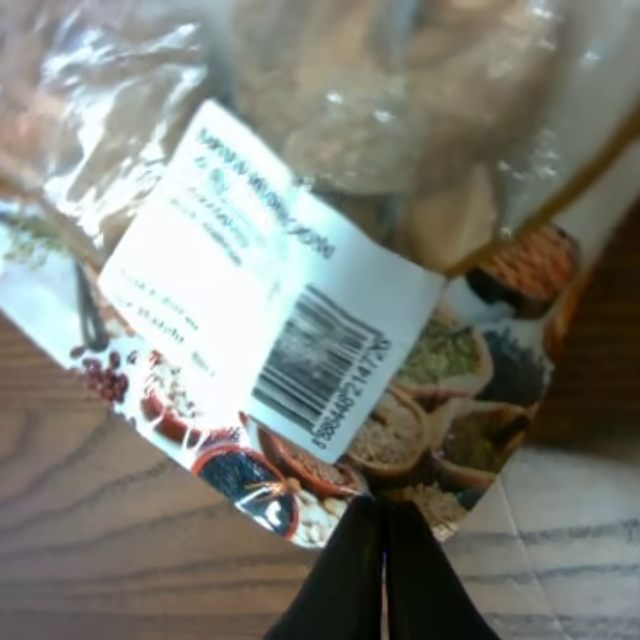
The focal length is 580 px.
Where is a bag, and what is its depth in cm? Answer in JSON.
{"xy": [308, 178], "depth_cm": 7.7}
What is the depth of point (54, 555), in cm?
18.0
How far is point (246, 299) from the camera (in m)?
0.08
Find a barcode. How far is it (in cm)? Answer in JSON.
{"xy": [319, 363], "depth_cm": 8.3}
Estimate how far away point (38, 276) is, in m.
0.10
